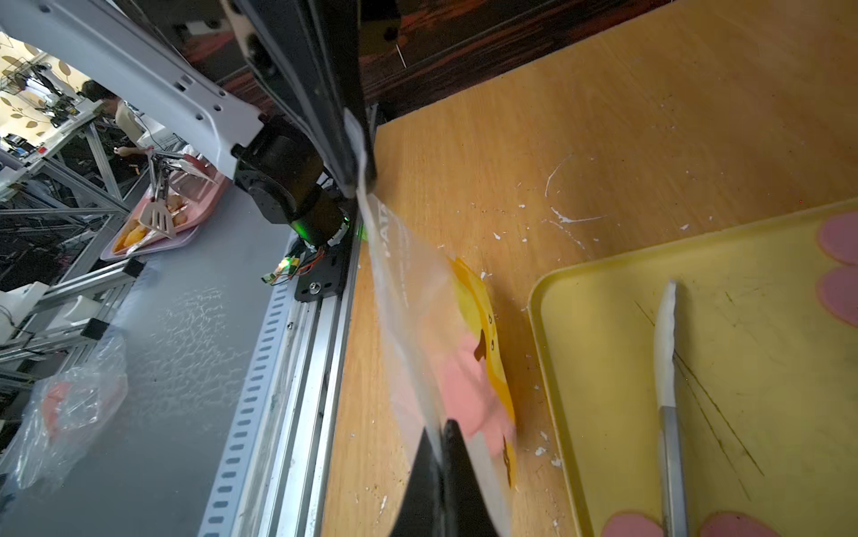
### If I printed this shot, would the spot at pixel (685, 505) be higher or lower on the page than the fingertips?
The spot at pixel (685, 505) is lower in the shot.

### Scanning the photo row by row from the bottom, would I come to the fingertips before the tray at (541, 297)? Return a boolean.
True.

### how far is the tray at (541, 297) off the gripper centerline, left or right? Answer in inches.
3.7 inches to the right to line up with the tray at (541, 297).

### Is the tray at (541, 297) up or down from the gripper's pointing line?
In the tool frame, the vertical direction toward the tray at (541, 297) is down.

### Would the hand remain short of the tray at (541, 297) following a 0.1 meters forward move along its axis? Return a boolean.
true

